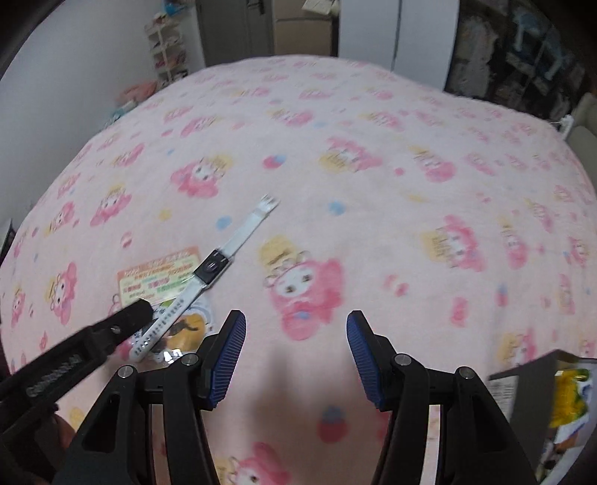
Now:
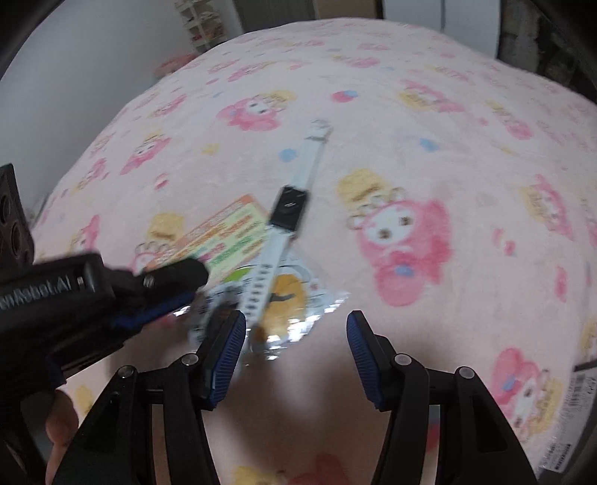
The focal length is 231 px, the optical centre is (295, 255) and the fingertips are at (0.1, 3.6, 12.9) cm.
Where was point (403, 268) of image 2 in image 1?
[303, 313]
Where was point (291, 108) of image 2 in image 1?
[228, 174]
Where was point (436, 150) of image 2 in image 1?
[343, 213]
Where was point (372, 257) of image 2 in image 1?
[280, 307]
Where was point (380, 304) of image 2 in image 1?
[285, 340]
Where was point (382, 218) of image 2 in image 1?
[289, 277]
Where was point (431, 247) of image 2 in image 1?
[325, 297]
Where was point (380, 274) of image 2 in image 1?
[286, 318]
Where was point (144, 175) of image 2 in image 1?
[112, 232]
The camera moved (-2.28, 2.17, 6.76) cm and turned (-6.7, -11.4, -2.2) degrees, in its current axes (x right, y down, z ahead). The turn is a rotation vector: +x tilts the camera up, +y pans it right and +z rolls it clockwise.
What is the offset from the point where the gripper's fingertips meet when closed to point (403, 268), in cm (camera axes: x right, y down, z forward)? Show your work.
In image 1: (303, 313)
Lens distortion: too large to triangulate
Depth ≈ 13.5 cm
Right of the camera ≈ 6.9 cm
Down from the camera ≈ 0.8 cm
Offset = (right, down, depth) − fingertips = (6.9, 0.8, 13.5) − (0.1, 3.6, 12.9) = (6.8, -2.8, 0.6) cm
If I closed now, would that point be between the fingertips? no
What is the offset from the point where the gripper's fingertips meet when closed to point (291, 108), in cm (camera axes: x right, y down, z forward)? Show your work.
In image 1: (228, 174)
Lens distortion: too large to triangulate
Depth ≈ 22.4 cm
Right of the camera ≈ -0.4 cm
Down from the camera ≈ -16.7 cm
Offset = (right, down, depth) − fingertips = (-0.4, -16.7, 22.4) − (0.1, 3.6, 12.9) = (-0.5, -20.3, 9.5) cm
If I closed now, would that point be between the fingertips? no
